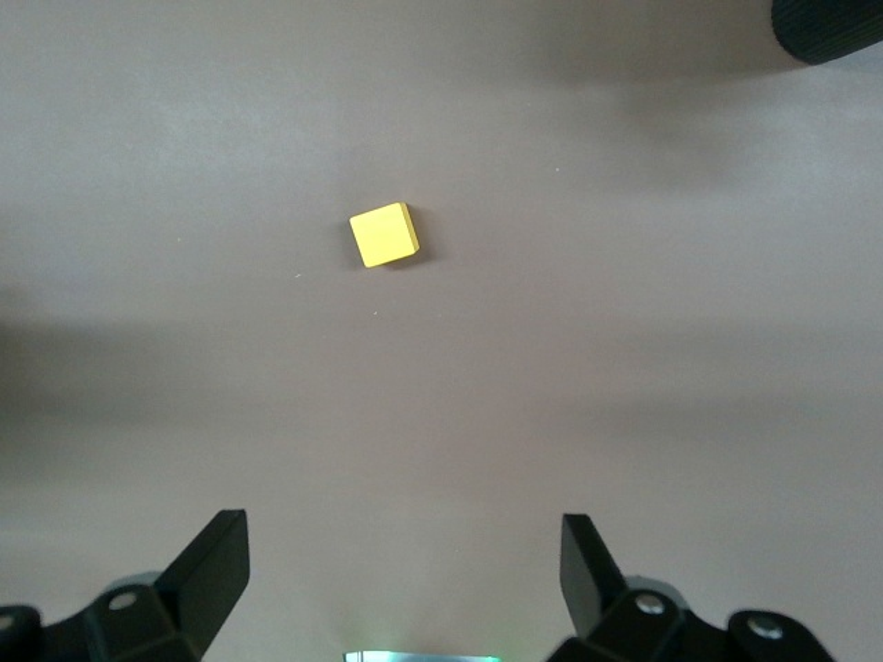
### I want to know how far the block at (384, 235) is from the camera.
19.6 in

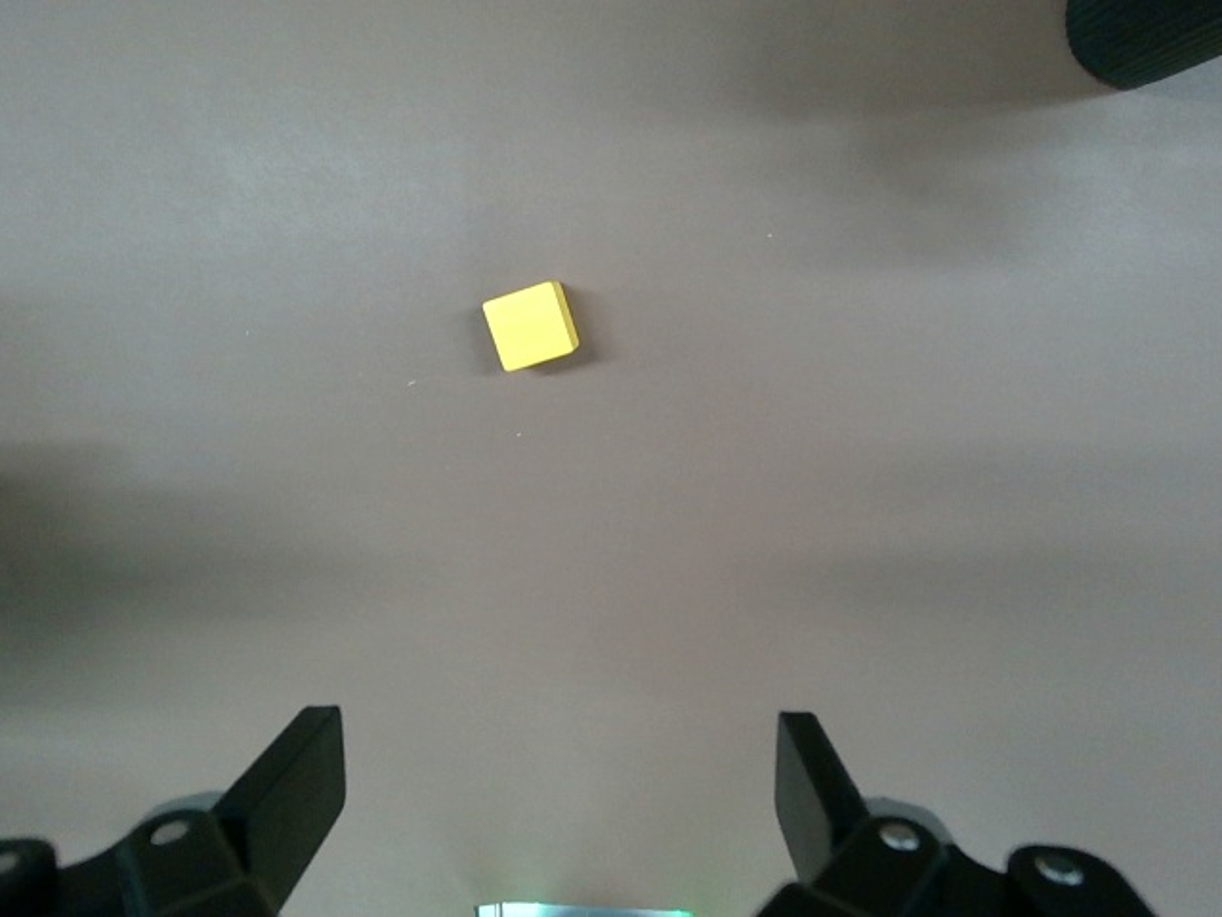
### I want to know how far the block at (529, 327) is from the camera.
19.6 in

